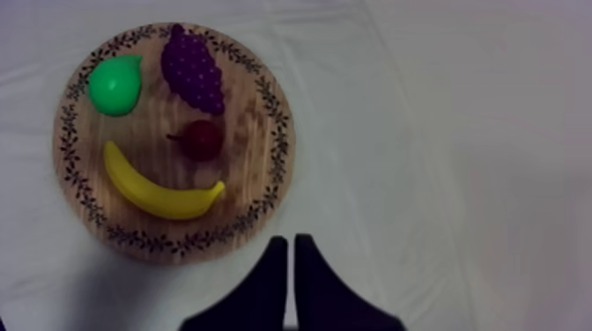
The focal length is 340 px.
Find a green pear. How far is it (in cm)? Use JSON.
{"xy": [114, 83], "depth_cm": 31.9}
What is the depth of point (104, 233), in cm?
32.3
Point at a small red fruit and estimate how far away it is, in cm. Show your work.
Pixel: (203, 139)
Edge pixels: (186, 125), (217, 157)
Size in the image = sqrt((217 - 186)^2 + (157 - 125)^2) = 45 px
Physical size: about 5.1 cm
Distance from the camera = focal length * physical size / size in the image = 340 * 5.1 / 45 = 38.5 cm
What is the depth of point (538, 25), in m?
0.38
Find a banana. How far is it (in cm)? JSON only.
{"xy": [159, 194], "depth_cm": 33.9}
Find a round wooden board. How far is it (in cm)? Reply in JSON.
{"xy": [280, 141], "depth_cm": 44.1}
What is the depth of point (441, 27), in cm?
49.7
